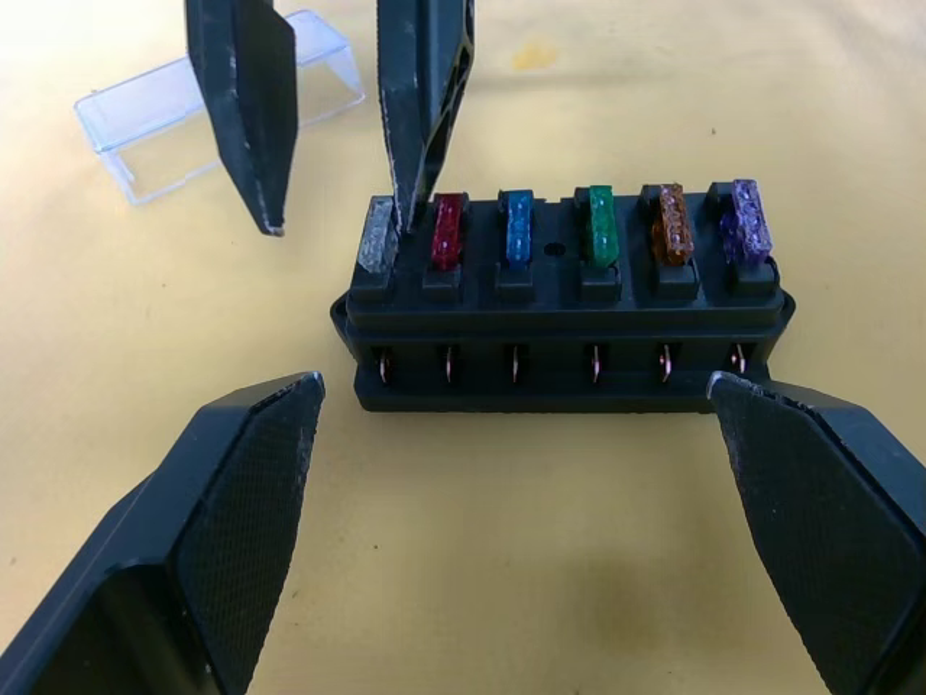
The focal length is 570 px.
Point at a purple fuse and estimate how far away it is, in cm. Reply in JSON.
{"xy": [744, 230], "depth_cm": 11.9}
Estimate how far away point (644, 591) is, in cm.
11.0
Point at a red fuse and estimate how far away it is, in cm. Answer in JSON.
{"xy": [452, 203], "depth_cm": 13.4}
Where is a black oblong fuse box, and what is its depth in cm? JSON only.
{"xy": [596, 300], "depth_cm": 12.3}
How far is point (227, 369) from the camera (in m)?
0.154
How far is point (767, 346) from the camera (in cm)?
12.6
